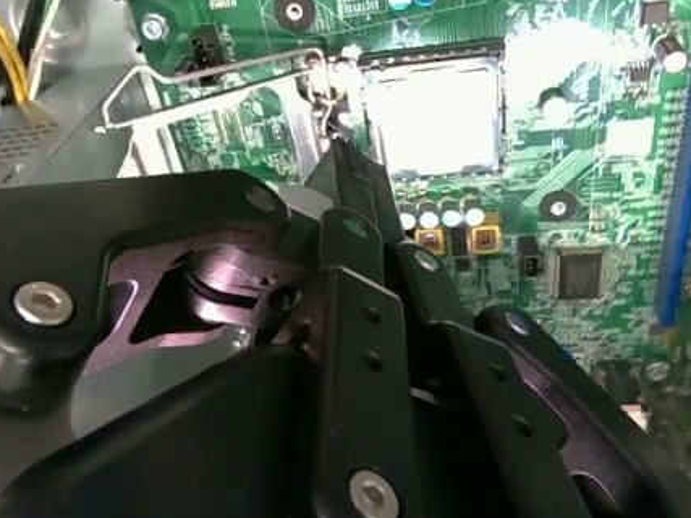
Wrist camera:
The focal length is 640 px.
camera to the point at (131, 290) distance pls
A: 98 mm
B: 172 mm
A
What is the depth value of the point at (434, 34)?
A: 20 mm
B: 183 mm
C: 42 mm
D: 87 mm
B
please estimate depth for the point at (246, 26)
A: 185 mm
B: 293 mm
A
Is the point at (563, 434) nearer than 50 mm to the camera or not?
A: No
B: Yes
A
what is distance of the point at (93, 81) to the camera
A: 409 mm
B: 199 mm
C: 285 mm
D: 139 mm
B
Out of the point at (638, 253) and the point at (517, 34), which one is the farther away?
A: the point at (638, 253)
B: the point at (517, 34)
A
